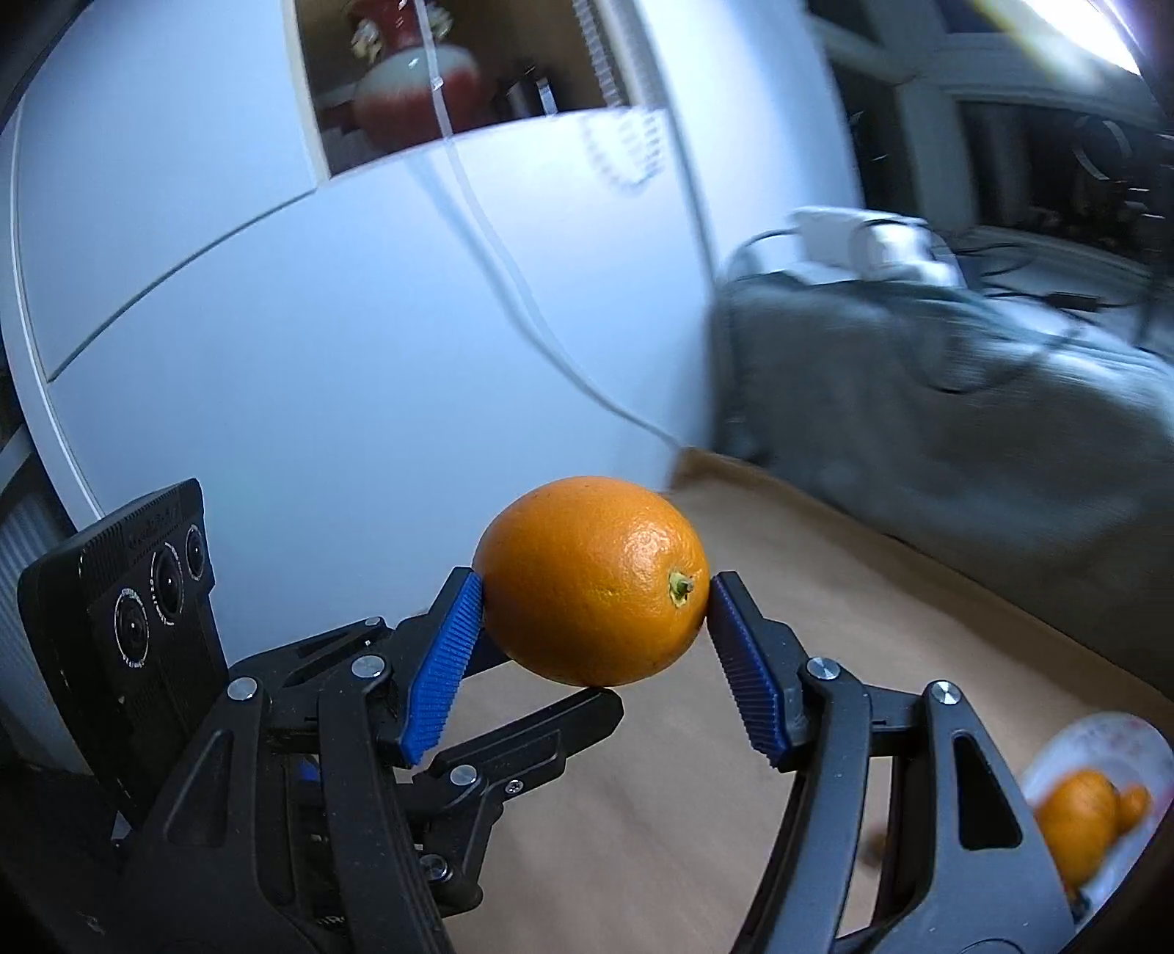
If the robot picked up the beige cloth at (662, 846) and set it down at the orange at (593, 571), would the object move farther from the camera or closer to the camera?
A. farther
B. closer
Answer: B
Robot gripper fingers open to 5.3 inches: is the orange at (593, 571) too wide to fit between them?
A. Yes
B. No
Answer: B
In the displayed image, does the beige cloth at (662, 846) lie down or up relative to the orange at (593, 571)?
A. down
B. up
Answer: A
